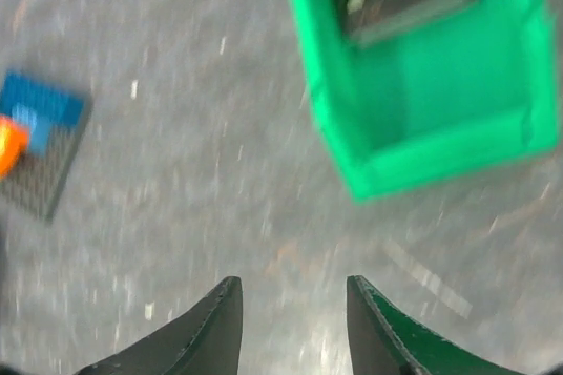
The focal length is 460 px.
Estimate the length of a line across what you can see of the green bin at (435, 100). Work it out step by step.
Actual size ≈ 12.3 cm
Opposite edges: (309, 92), (553, 43)
Apparent size = √((553 - 309)² + (92 - 43)²) = 249 px
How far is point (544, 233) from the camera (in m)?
0.271
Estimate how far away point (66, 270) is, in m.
0.429
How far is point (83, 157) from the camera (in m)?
0.436
